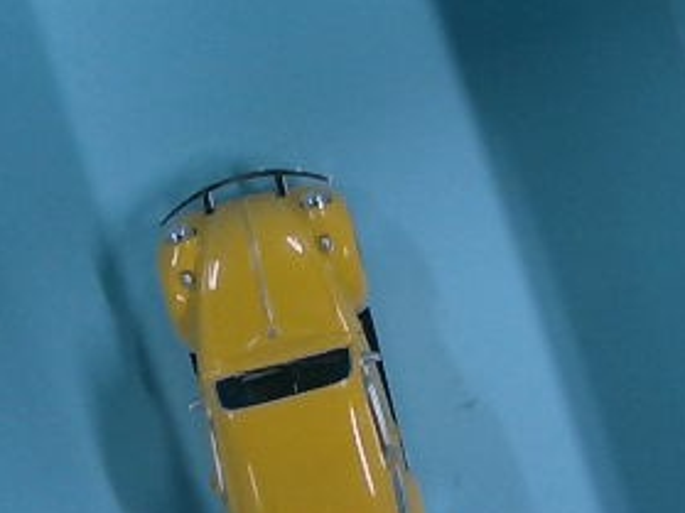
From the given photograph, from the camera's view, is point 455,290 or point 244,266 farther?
point 455,290

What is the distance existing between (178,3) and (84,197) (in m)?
0.053

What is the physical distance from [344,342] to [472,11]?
0.301 ft

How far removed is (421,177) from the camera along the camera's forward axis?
28.9 cm

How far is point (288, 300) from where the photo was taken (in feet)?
0.842

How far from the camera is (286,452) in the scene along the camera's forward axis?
255 millimetres

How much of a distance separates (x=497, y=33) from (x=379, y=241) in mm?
61

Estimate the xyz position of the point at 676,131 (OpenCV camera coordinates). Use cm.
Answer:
(8.7, -3.3, 29.0)

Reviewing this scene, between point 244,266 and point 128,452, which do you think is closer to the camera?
point 244,266

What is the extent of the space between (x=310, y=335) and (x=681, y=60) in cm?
12.2

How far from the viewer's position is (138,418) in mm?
294

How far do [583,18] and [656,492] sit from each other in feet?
0.417

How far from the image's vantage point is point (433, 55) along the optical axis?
0.285 meters

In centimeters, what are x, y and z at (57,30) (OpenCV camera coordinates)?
(-6.9, -5.5, 28.0)

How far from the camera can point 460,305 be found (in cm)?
29.4

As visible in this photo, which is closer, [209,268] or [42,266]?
[209,268]

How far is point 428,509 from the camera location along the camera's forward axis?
0.988ft

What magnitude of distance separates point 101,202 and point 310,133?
0.054 meters

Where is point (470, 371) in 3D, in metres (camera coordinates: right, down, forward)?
(0.033, 0.030, 0.296)

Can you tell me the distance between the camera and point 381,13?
28.3 cm

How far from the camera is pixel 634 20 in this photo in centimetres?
28.6
